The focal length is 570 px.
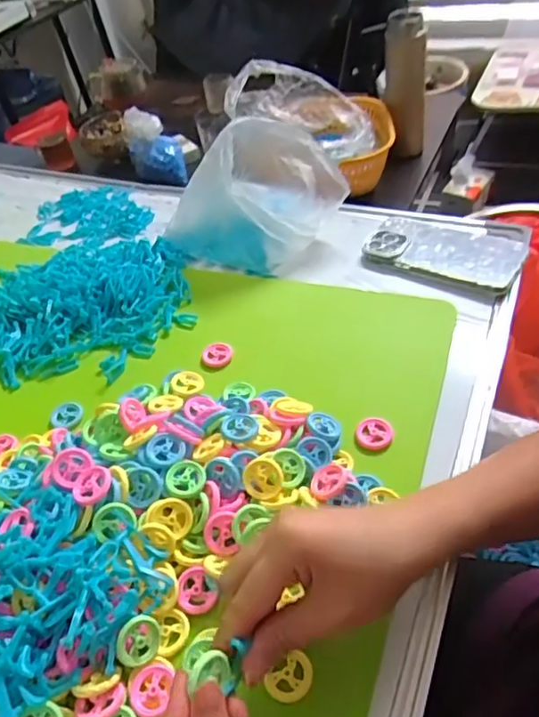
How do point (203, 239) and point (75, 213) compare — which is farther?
point (75, 213)

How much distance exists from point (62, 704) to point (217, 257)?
0.450 metres

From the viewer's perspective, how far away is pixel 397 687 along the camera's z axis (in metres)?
0.353

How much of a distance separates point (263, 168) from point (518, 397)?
53.4 centimetres

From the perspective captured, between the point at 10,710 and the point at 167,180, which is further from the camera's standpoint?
the point at 167,180

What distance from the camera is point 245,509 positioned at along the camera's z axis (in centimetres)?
40.8

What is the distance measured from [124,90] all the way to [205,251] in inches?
27.33

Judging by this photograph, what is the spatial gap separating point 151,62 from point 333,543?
187.4 cm

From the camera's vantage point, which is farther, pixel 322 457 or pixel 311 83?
pixel 311 83

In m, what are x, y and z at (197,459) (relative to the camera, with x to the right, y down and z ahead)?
(-0.055, 0.078, 0.440)

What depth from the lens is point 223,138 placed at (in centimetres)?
61.2

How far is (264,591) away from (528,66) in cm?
153.7

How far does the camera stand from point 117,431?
0.467 meters

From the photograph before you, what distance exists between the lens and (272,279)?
624 millimetres

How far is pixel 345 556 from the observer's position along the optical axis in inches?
12.27

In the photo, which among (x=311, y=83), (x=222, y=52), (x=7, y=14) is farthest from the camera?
(x=222, y=52)

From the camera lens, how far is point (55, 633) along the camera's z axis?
36.8cm

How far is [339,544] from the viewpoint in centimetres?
31.4

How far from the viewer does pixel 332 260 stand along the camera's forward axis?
63.9 cm

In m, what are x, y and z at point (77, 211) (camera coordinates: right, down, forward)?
(-0.257, -0.198, 0.768)

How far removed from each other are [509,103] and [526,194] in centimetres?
22.5

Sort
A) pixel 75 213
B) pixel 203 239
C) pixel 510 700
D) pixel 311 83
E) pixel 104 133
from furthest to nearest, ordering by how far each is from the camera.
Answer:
1. pixel 104 133
2. pixel 311 83
3. pixel 75 213
4. pixel 203 239
5. pixel 510 700

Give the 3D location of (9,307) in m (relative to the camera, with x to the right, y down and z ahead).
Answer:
(-0.275, -0.054, 0.606)
